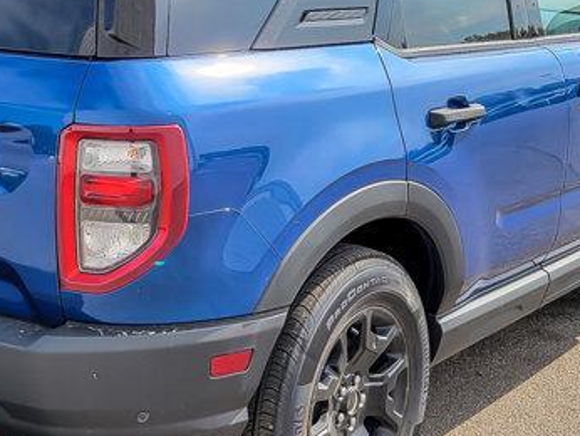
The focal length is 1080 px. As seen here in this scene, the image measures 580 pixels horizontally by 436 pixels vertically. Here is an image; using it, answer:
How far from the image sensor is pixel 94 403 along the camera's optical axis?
2444mm

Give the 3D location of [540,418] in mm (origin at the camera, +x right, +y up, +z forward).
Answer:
(875, -700, 3892)

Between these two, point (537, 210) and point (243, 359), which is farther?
point (537, 210)

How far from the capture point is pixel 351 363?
9.92 feet

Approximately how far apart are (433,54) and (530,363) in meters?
1.66

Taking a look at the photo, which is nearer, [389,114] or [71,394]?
[71,394]

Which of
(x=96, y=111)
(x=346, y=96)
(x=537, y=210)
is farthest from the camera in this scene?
(x=537, y=210)

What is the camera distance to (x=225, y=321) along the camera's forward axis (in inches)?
99.7

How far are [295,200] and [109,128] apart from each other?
0.53 meters

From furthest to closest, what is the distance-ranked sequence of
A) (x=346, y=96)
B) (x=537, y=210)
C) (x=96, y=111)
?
(x=537, y=210), (x=346, y=96), (x=96, y=111)

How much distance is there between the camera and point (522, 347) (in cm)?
452

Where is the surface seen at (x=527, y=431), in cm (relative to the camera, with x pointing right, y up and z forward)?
(81, -73, 379)

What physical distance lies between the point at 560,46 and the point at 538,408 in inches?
50.8

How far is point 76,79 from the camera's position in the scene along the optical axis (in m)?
2.38

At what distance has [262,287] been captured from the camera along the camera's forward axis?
2.58 meters

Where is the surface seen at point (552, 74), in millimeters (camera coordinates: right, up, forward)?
(877, 481, 3665)

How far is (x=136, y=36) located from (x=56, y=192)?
0.40 meters

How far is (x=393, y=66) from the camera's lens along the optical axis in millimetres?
3011

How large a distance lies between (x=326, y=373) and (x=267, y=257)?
494mm

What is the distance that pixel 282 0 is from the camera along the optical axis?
274cm

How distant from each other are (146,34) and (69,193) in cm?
40

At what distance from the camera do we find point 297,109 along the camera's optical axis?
2654 millimetres

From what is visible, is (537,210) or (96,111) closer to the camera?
(96,111)
